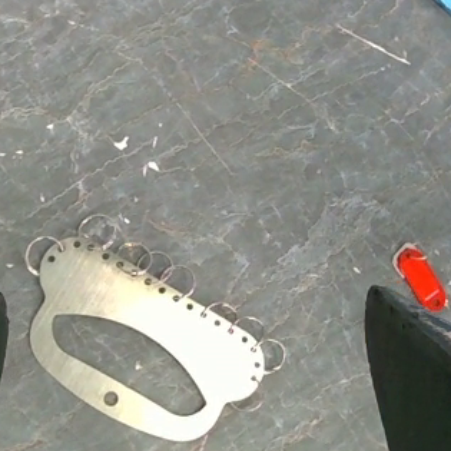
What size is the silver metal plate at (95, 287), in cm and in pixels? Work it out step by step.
Physical span ≈ 12.8 cm
Edge pixels: (44, 295), (229, 403)
Apparent span = √((229 − 44)² + (403 − 295)²) = 214 px
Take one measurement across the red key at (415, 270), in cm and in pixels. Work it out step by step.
Physical span ≈ 5.2 cm
Edge pixels: (401, 250), (443, 308)
Apparent span = √((443 − 401)² + (308 − 250)²) = 72 px
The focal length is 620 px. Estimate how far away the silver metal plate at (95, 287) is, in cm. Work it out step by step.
Depth = focal length × physical span / apparent span = 620 × 12.8 / 214 = 37.1 cm
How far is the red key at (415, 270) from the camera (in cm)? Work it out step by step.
Depth = focal length × physical span / apparent span = 620 × 5.2 / 72 = 44.8 cm
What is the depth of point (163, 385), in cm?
36.9
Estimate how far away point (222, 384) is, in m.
0.376
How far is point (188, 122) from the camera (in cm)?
42.3
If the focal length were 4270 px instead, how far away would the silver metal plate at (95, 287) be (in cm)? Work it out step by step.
Depth = focal length × physical span / apparent span = 4270 × 12.8 / 214 = 255.4 cm
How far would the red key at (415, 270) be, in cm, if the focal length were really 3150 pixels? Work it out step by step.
Depth = focal length × physical span / apparent span = 3150 × 5.2 / 72 = 227.5 cm
